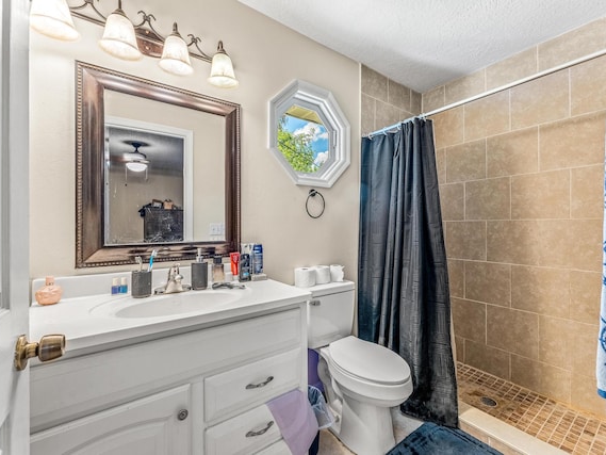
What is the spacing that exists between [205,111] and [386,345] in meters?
1.76

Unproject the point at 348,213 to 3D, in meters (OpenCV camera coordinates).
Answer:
(0.34, -0.10, 2.10)

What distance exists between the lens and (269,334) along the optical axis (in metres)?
1.14

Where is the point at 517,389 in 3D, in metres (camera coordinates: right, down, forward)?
(1.49, 1.13, 1.93)

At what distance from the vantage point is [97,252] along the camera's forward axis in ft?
4.10

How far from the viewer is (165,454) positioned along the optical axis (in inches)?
36.3

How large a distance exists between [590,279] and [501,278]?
0.49 meters

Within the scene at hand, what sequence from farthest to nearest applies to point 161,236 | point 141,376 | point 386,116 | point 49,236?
point 386,116 → point 161,236 → point 49,236 → point 141,376

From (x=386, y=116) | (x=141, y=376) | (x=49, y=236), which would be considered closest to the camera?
(x=141, y=376)

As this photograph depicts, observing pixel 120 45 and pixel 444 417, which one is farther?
pixel 444 417

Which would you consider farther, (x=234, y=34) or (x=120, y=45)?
(x=234, y=34)

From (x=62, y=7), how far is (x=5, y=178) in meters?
1.06

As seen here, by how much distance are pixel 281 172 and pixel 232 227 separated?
0.46 meters

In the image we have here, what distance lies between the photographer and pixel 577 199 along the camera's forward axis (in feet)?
5.56

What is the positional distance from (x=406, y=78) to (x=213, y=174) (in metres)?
1.81

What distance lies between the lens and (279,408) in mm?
1150

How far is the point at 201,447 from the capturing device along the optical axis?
978 millimetres

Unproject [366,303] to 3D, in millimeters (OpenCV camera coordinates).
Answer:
(456, 535, 2018)

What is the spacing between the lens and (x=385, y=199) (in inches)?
77.2

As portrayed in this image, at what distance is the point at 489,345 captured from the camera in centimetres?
212

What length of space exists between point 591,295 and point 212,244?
2.22 meters

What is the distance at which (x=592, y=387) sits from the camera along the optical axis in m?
1.63

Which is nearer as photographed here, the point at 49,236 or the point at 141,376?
the point at 141,376
